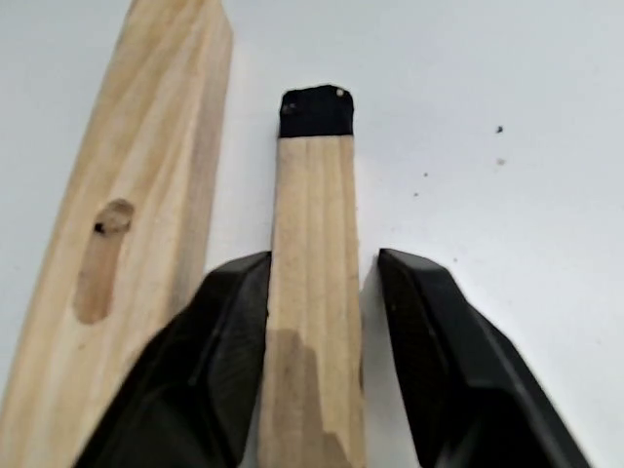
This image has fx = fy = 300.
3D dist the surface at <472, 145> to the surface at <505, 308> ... 5.8 centimeters.
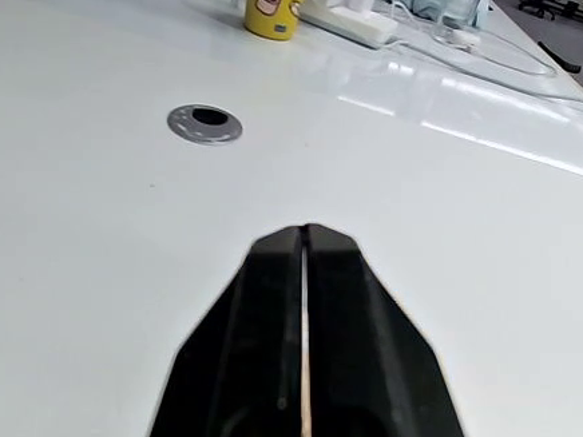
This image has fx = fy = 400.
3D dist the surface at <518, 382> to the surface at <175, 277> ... 18.6 centimeters.
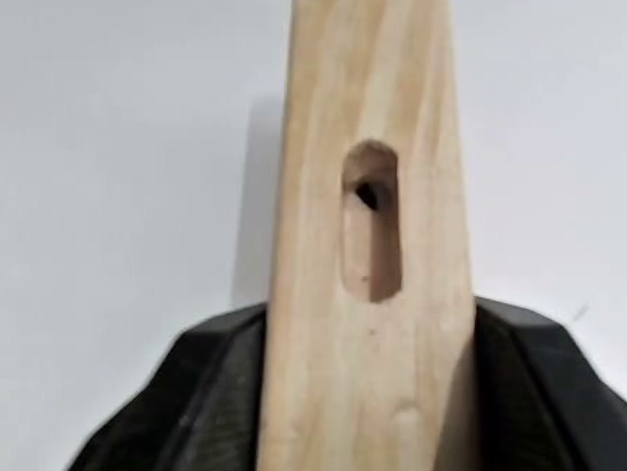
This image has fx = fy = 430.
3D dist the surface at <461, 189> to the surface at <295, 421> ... 5.8 centimeters.
